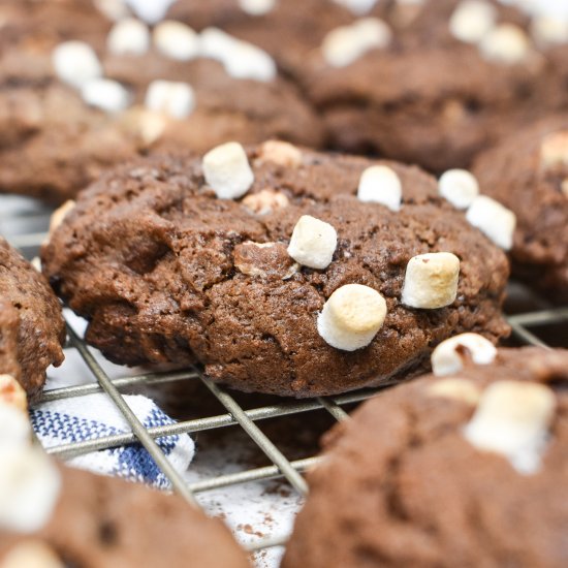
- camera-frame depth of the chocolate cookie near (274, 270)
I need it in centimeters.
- roughly 23.3 centimeters
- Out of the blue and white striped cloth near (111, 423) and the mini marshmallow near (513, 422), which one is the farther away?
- the blue and white striped cloth
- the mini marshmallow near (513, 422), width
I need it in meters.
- roughly 0.011 meters
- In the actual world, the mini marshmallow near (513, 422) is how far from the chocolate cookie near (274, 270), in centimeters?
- roughly 6.4 centimeters
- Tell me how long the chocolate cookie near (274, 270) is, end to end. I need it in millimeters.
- roughly 80 millimeters
